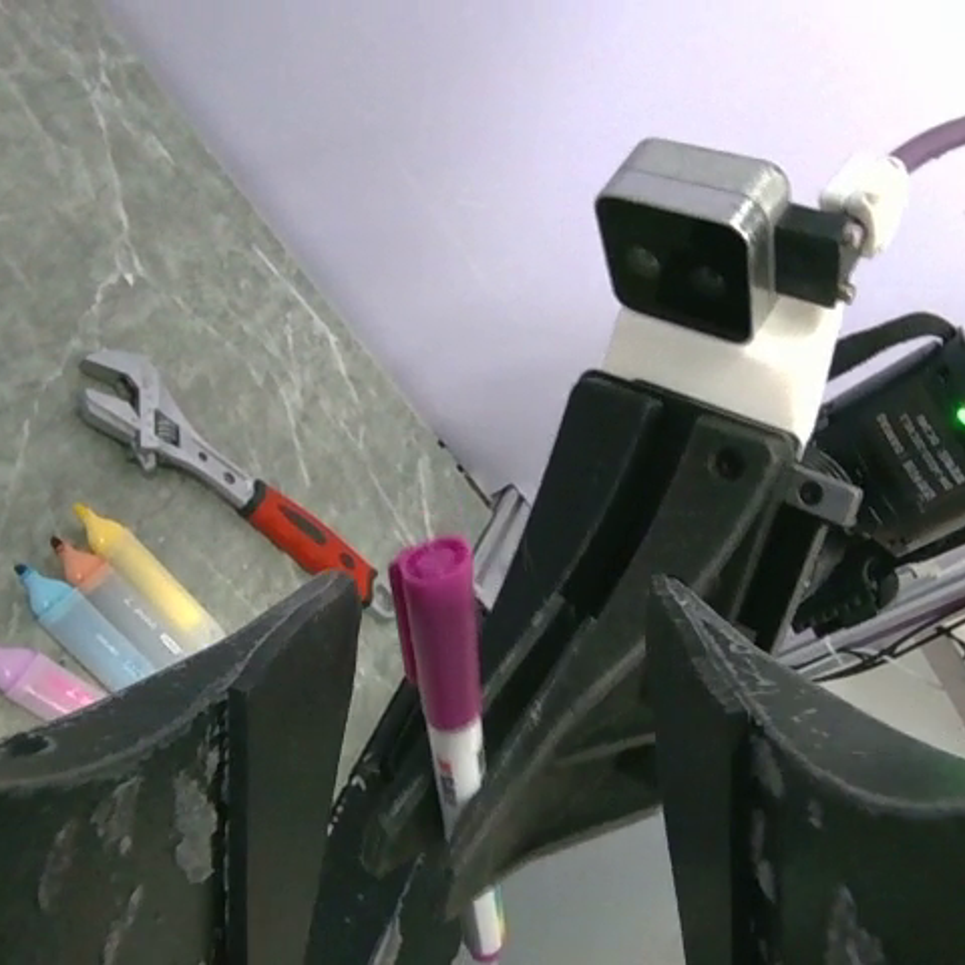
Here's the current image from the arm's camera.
**If every pixel's y is replaced by the image height minus y, which side of the magenta pen cap seen at (435,563) does the blue cap seen at (51,592) land on, right or left?**
Left.

**Assuming they are the same real size, which would fill less of this camera's frame, the magenta pen cap seen at (435,563) or the blue cap seen at (51,592)?**
The blue cap.

**To get the magenta pen cap seen at (435,563) sliding toward the blue cap seen at (51,592), which side of it do I hit, left or right, camera view?**
Right.

